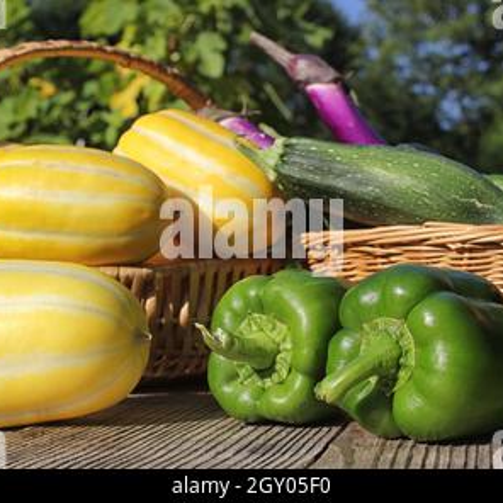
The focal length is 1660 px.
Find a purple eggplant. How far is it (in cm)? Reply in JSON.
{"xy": [323, 92], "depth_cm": 129.8}
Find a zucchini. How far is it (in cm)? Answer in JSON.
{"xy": [388, 182], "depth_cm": 111.2}
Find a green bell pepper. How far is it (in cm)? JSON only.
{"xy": [435, 357], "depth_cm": 92.0}
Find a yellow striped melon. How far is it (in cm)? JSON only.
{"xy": [14, 342], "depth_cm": 96.1}
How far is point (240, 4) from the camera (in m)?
1.62
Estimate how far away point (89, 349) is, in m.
0.97
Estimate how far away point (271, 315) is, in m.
1.01
